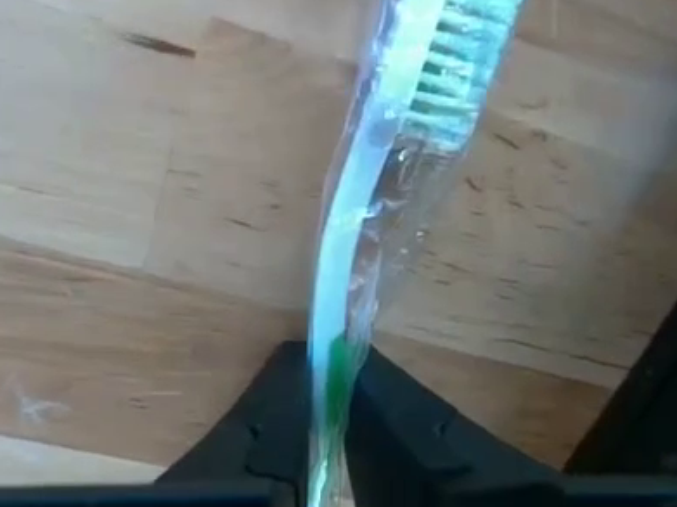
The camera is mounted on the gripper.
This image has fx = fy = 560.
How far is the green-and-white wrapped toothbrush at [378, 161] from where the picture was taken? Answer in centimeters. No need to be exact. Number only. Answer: 9
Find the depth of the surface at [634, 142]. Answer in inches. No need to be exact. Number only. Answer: 4
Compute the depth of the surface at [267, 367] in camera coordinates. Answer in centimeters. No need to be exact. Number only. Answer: 9
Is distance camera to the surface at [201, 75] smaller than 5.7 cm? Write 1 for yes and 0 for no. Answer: 0
